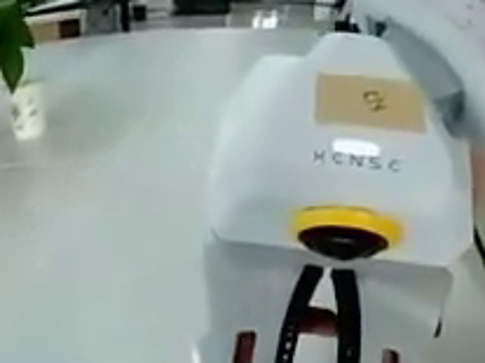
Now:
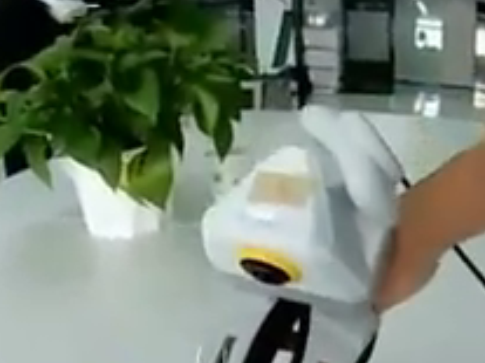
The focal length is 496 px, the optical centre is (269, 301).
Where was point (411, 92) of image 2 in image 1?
[248, 10]
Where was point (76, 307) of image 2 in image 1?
out of view
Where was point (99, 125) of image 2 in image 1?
out of view
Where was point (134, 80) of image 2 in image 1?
out of view
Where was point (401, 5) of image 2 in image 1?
out of view
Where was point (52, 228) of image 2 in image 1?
out of view
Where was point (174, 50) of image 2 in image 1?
out of view
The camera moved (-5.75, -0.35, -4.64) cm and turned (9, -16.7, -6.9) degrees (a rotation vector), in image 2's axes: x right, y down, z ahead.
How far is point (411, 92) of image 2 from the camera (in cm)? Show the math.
Match in image 1: (248, 10)
Lens distortion: too large to triangulate
Depth by eye ≈ 552.9 cm
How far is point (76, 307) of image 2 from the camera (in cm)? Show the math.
Match in image 1: out of view, so can't triangulate
Depth by eye ≈ 50.8 cm
